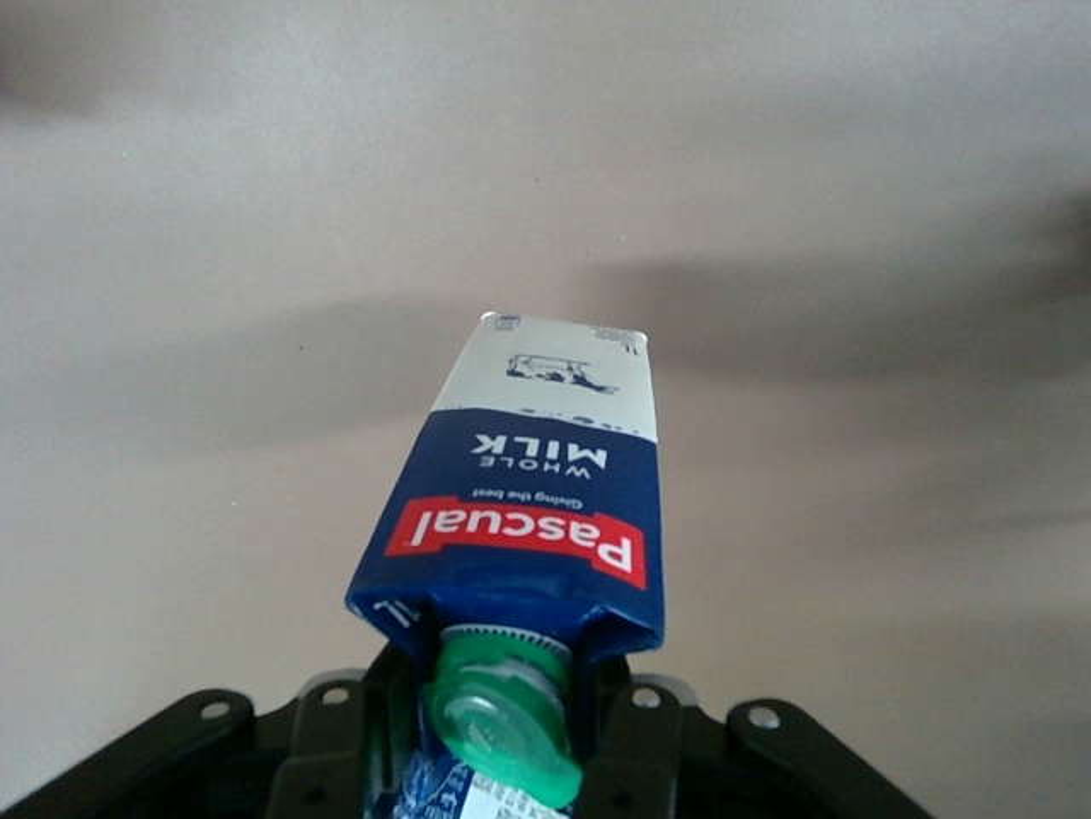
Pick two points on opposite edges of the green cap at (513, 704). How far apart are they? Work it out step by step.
Actual span ≈ 3.1 cm
Edges: (487, 774), (539, 635)
Span in the image = √((539 − 487)² + (774 − 635)²) = 148 px
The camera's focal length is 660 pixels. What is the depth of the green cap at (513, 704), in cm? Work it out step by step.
Distance from the camera = focal length × actual span ÷ span in the image = 660 × 3.1 ÷ 148 = 13.8 cm
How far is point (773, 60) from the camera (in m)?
0.392
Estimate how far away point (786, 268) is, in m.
0.448
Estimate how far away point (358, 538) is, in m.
0.551
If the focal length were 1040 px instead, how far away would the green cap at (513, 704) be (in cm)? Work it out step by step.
Distance from the camera = focal length × actual span ÷ span in the image = 1040 × 3.1 ÷ 148 = 21.8 cm
